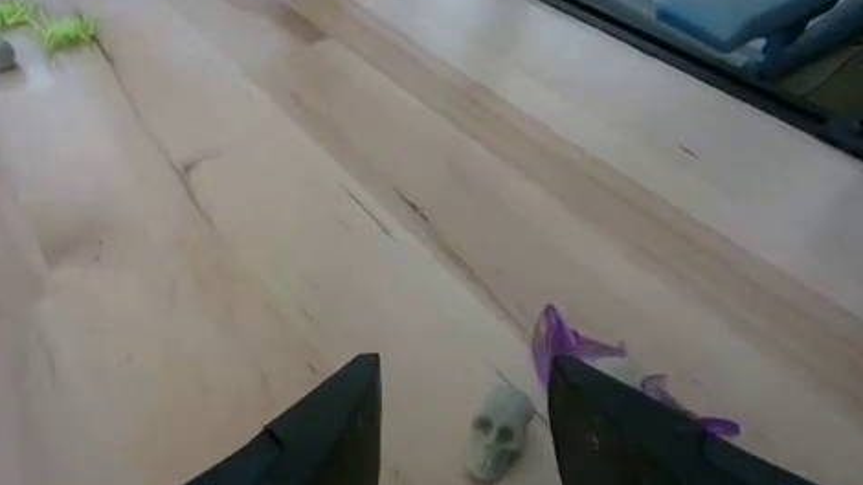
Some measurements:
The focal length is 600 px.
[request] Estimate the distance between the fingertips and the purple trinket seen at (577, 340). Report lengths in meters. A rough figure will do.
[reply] About 0.04 m from the purple trinket seen at (577, 340).
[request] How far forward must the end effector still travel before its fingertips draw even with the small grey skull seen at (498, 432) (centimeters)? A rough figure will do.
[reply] Around 1 cm forward.
